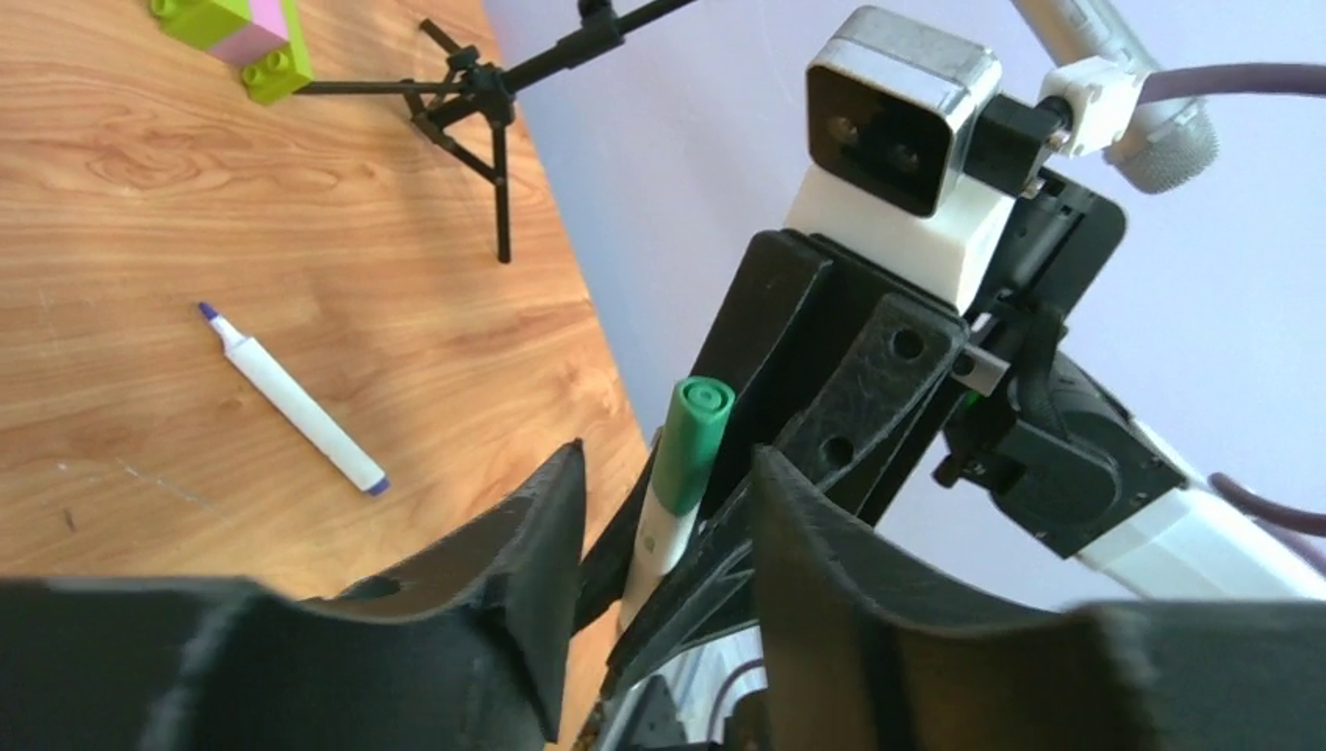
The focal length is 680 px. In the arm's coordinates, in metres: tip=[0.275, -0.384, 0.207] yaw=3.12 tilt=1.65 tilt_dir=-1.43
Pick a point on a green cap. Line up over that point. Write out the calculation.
Green cap: pixel (702, 395)
Where the gripper would land: (94, 647)
Offset right in the image: about -0.016 m (as if seen from straight overhead; perspective puts the point's pixel right of the landing spot)
Offset up in the image: about -0.002 m
Image right, in the arm's axes = (cos(yaw), sin(yaw)) = (cos(3.12), sin(3.12)) = (-1.000, 0.022)
Image up, in the arm's axes = (-sin(yaw), cos(yaw)) = (-0.022, -1.000)
Move = offset right * image right + offset up * image up = -0.016 * (-1.000, 0.022) + (-0.002) * (-0.022, -1.000) = (0.016, 0.002) m
Goal = tip + move = (0.275, -0.384) + (0.016, 0.002) = (0.291, -0.382) m
Distance to move = sqrt(0.016^2 + 0.002^2) = 0.016 m
Lined up before moving (within 0.02 m)? 0.016 < 0.02, so yes
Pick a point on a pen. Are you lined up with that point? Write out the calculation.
Pen: pixel (250, 359)
Where the gripper would land: (94, 647)
Offset right in the image: about -0.018 m (as if seen from straight overhead; perspective puts the point's pixel right of the landing spot)
Offset up in the image: about 0.114 m
Image right, in the arm's axes = (cos(yaw), sin(yaw)) = (cos(3.12), sin(3.12)) = (-1.000, 0.022)
Image up, in the arm's axes = (-sin(yaw), cos(yaw)) = (-0.022, -1.000)
Move = offset right * image right + offset up * image up = -0.018 * (-1.000, 0.022) + 0.114 * (-0.022, -1.000) = (0.015, -0.114) m
Goal = tip + move = (0.275, -0.384) + (0.015, -0.114) = (0.290, -0.498) m
Distance to move = sqrt(0.015^2 + (-0.114)^2) = 0.115 m
Lined up (within 0.02 m)? 0.115 >= 0.02, so no
